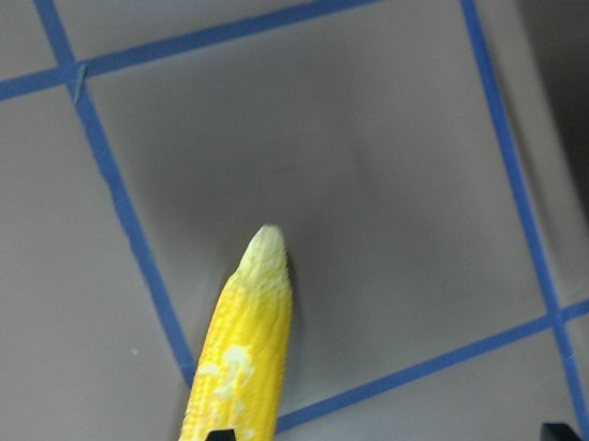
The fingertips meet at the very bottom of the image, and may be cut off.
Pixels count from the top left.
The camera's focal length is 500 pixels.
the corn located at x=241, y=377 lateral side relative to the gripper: left
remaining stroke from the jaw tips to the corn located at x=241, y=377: 10.6 cm
